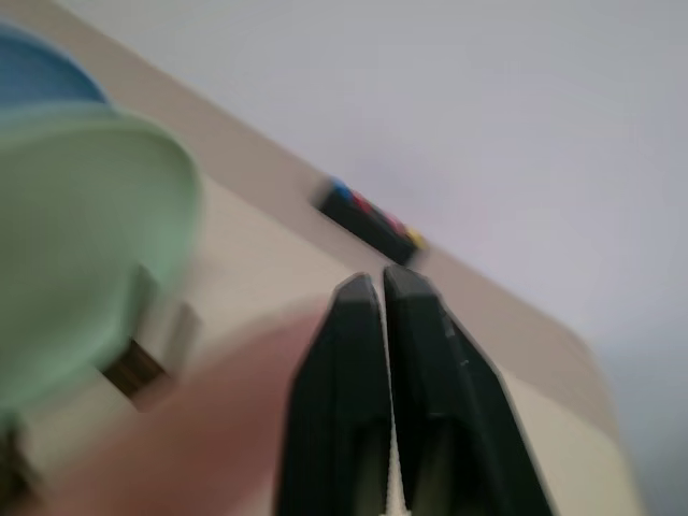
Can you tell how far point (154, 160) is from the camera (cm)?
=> ~21.8 centimetres
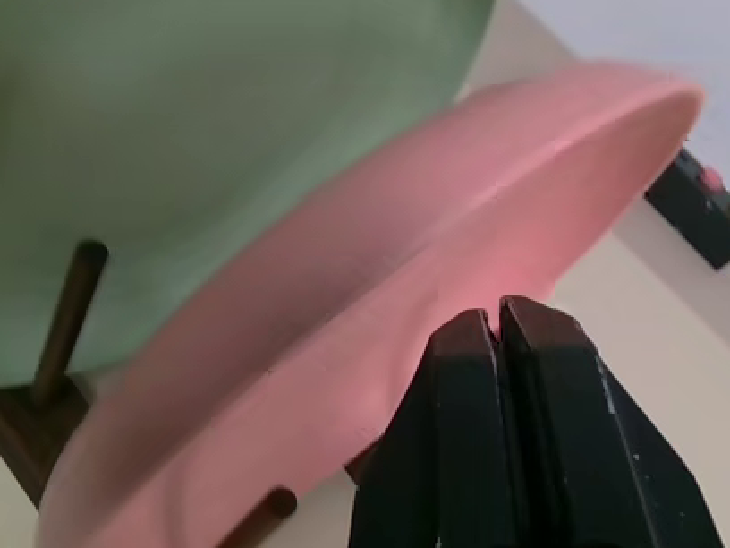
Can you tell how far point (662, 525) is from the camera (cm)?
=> ~5.8 centimetres
